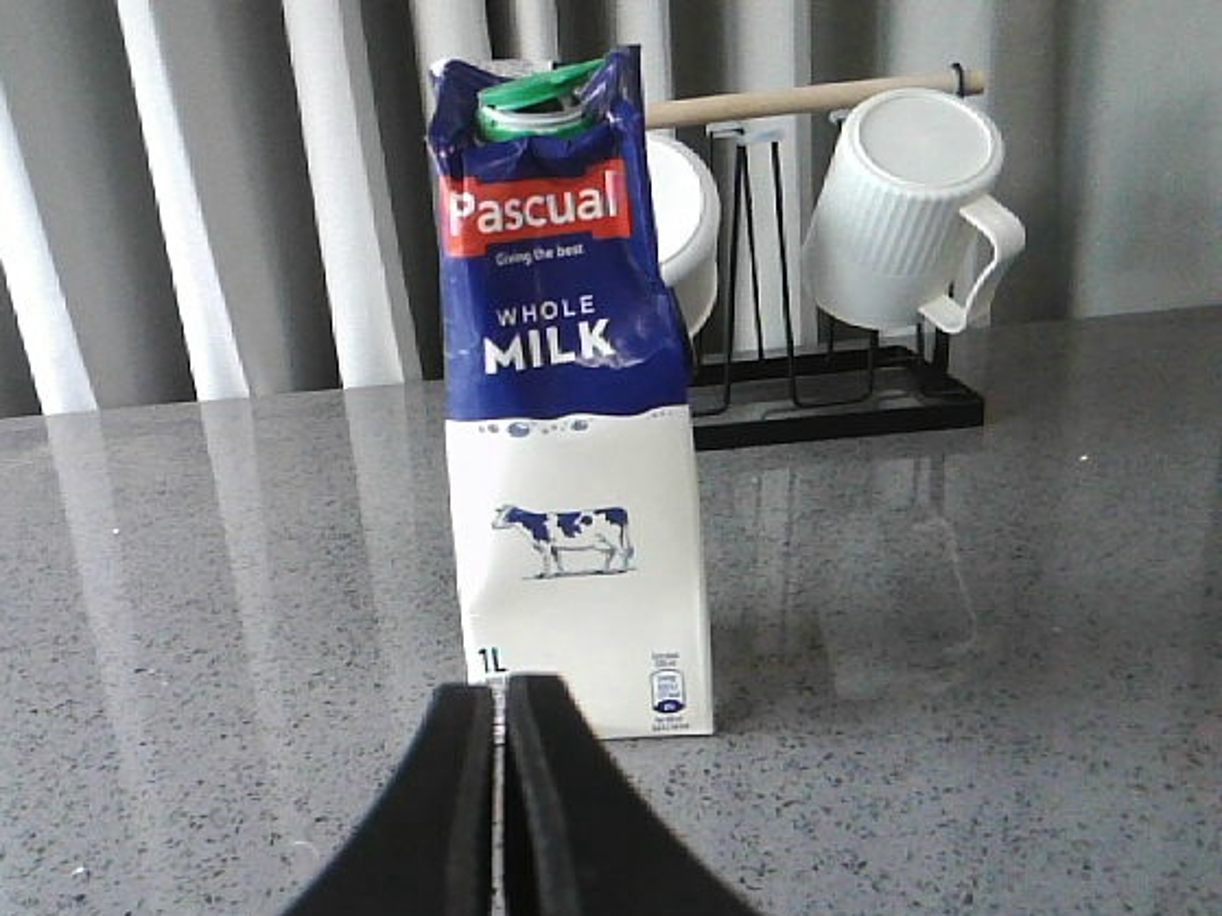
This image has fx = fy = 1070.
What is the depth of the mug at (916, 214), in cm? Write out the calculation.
True span ~ 9.7 cm
Edges: (825, 184), (1020, 249)
Span in the image = sqrt((1020 - 825)**2 + (249 - 184)**2) = 206 px
Distance = focal length * true span / span in the image = 1070 * 9.7 / 206 = 50.4 cm
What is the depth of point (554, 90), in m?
0.28
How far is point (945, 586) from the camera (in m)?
0.41
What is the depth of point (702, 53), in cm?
72.9
